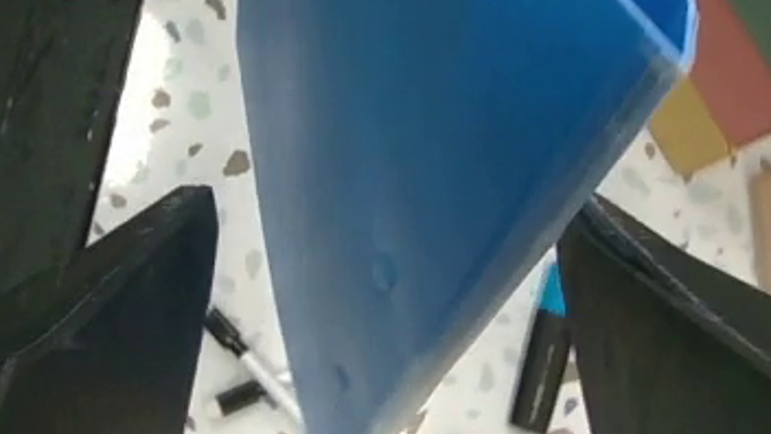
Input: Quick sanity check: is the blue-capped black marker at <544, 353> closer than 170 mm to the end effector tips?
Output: no
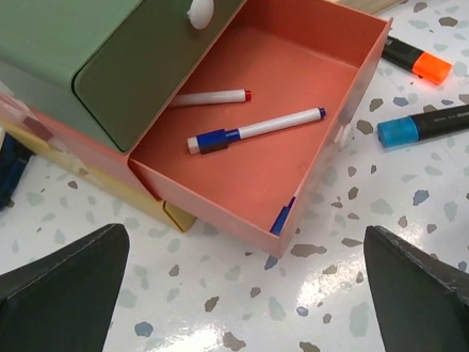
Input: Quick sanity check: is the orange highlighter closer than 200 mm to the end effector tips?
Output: no
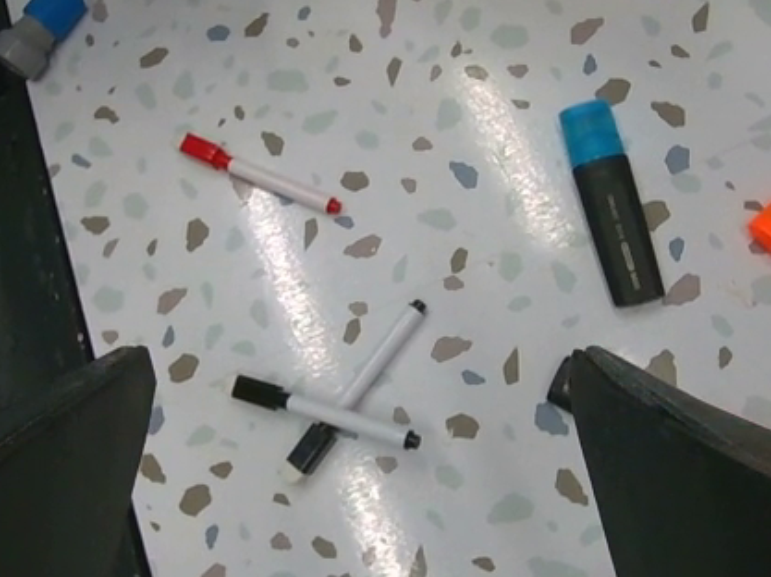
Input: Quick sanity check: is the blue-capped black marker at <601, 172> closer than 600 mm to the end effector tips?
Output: yes
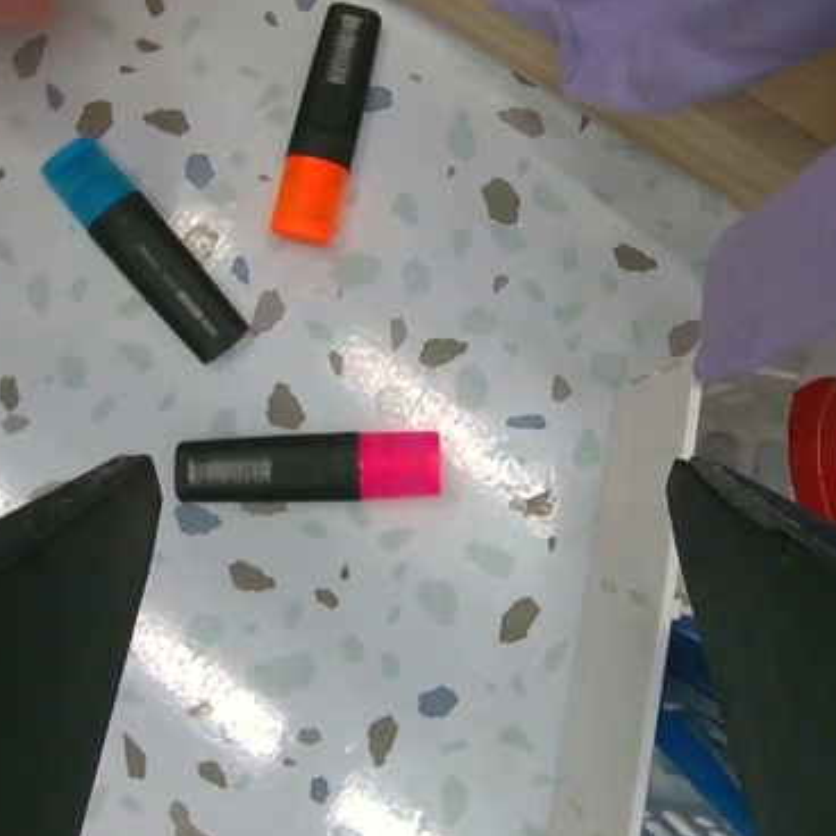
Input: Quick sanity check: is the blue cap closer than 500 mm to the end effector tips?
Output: yes
